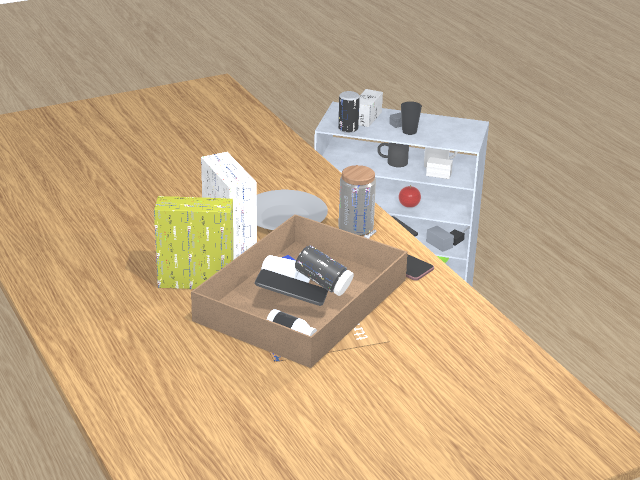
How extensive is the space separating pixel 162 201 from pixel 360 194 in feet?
1.609

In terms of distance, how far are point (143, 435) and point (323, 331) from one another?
16.80 inches

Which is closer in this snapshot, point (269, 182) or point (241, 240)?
point (241, 240)

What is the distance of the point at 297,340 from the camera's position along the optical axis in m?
2.479

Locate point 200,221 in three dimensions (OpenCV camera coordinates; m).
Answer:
(-0.257, -0.040, 2.645)

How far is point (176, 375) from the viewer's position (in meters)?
2.465

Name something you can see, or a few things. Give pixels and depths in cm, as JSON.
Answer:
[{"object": "box", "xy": [192, 239], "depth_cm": 266.8}]

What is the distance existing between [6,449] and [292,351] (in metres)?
1.495

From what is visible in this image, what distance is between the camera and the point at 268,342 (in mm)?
2527

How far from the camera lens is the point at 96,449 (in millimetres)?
2267

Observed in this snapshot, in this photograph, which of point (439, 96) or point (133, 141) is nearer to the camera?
point (133, 141)

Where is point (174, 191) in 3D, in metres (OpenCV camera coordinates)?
(-0.369, -0.123, 3.124)

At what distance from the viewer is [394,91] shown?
5.958 meters

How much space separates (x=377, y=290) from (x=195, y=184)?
2.324ft

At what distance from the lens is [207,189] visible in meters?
2.831

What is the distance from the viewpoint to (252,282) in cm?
275.7

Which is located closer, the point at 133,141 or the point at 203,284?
the point at 203,284

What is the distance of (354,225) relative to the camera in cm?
293.3
